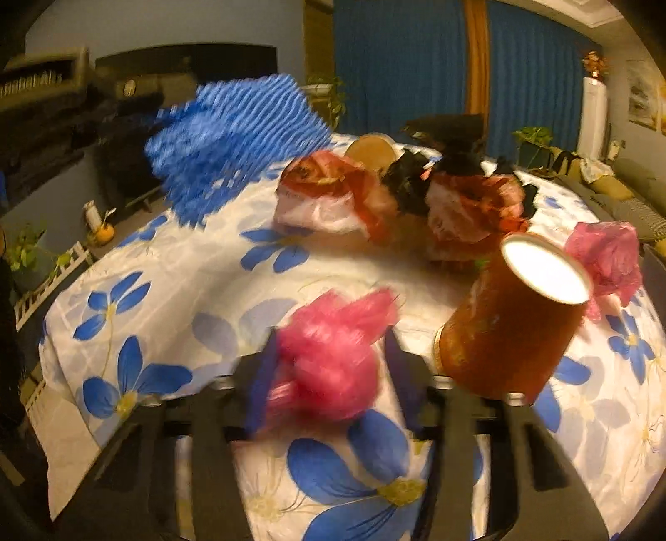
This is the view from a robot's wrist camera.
estimated depth of the pink bag at pixel (329, 366) (cm):
9.9
the orange cup at pixel (512, 329) distance to camera (cm):
8.2
the point at (241, 427) camera depth (cm):
6.3
